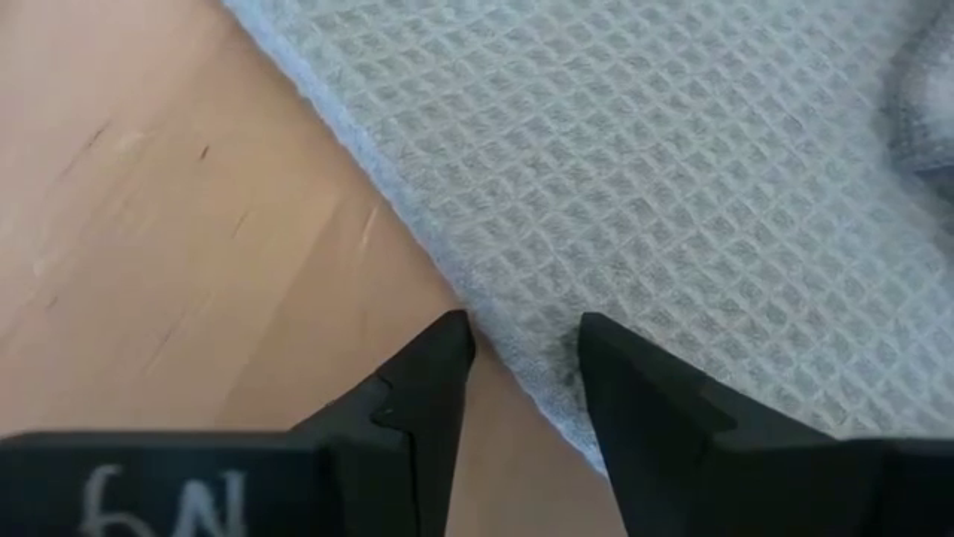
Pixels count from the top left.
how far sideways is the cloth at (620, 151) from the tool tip Something like 25mm to the right.
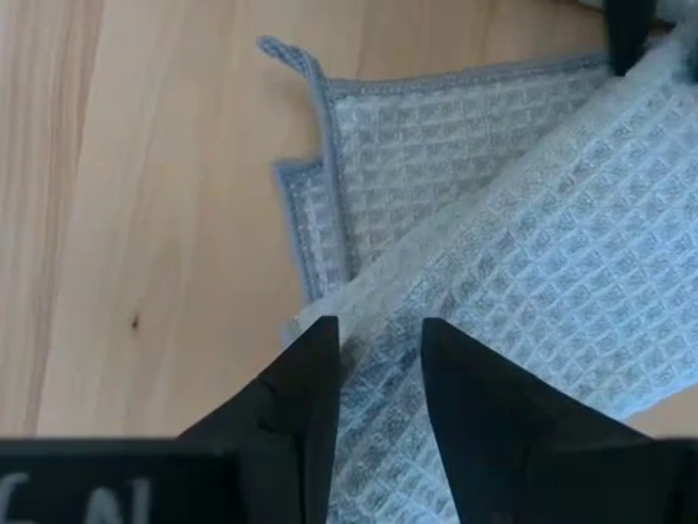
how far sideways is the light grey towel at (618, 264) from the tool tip Something like 66mm to the right.
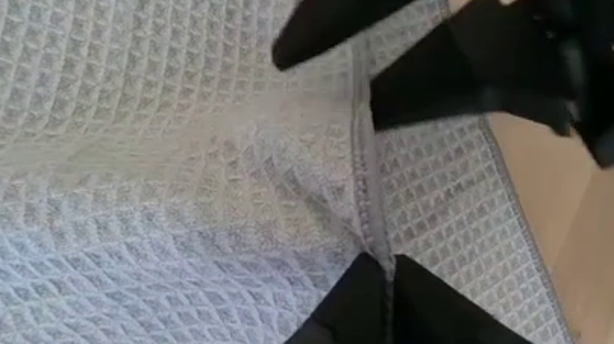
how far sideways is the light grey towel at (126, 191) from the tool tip Something like 78mm to the left.
